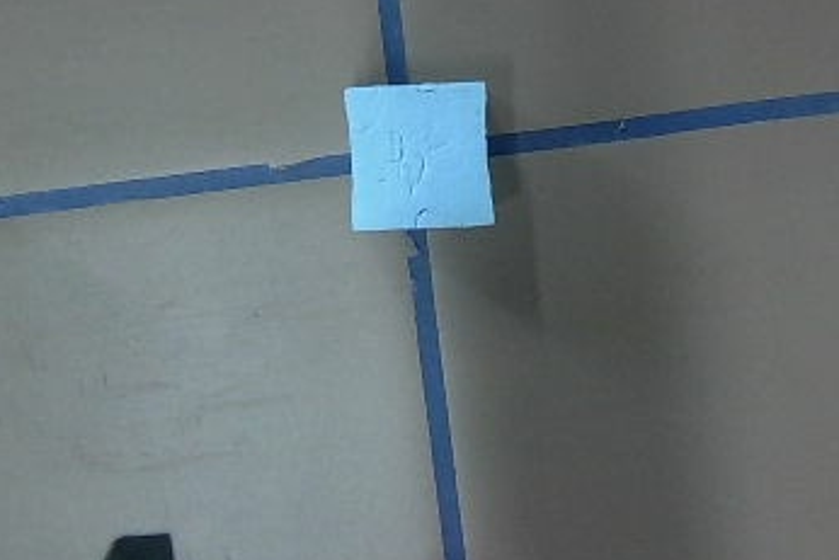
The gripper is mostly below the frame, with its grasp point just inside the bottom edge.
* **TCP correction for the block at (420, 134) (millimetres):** 14 to the left and 31 up
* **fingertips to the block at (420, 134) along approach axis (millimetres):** 310
